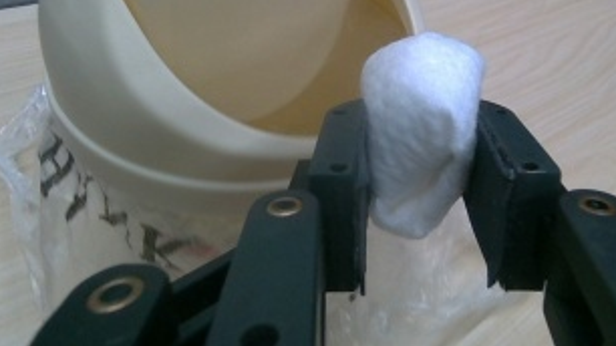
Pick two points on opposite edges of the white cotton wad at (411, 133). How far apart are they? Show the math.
Actual span ~ 2.2 cm
Edges: (370, 129), (474, 141)
Span in the image = sqrt((474 - 370)**2 + (141 - 129)**2) = 105 px
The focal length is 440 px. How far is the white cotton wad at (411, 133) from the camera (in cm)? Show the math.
Depth = focal length * actual span / span in the image = 440 * 2.2 / 105 = 9.2 cm
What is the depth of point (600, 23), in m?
0.497
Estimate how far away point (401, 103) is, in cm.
9.1
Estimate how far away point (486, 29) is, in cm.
44.6
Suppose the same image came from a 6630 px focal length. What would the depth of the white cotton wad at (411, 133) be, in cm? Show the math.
Depth = focal length * actual span / span in the image = 6630 * 2.2 / 105 = 138.9 cm
